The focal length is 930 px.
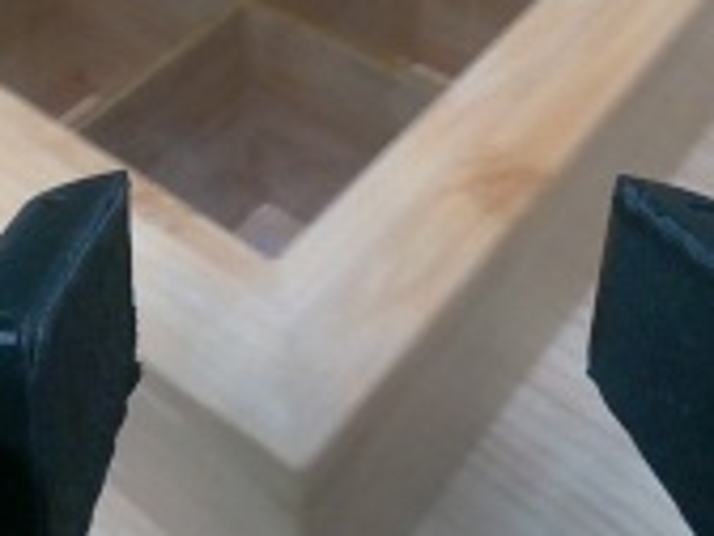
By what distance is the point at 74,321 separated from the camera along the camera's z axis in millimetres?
77

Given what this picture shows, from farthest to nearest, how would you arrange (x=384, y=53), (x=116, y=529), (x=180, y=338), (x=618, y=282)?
(x=384, y=53) > (x=116, y=529) > (x=180, y=338) > (x=618, y=282)

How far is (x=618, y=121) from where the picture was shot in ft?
0.544

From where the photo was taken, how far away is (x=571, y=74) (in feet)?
0.530

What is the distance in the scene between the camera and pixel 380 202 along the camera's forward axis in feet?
0.469

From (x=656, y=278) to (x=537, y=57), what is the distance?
0.082 m

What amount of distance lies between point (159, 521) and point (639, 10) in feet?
0.456

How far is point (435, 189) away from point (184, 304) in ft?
0.141

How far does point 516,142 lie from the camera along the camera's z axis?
5.96 inches

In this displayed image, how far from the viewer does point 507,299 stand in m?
0.166

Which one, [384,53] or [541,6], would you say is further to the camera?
[384,53]

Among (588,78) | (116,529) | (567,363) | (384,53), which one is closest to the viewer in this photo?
(588,78)

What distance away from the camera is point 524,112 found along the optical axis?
0.510ft

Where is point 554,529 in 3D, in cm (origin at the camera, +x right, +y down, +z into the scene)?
(4.1, 5.4, 20.2)

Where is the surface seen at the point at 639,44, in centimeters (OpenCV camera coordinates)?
(5.0, -4.0, 16.8)

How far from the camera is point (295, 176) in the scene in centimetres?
22.6

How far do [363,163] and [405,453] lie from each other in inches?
2.71

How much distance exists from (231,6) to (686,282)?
5.20 inches

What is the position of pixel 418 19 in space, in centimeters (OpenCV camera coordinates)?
(1.7, -7.1, 26.0)

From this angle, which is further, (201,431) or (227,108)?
(227,108)

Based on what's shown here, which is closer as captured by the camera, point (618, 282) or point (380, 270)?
point (618, 282)

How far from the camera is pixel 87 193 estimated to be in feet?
0.295

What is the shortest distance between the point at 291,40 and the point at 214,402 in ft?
0.306
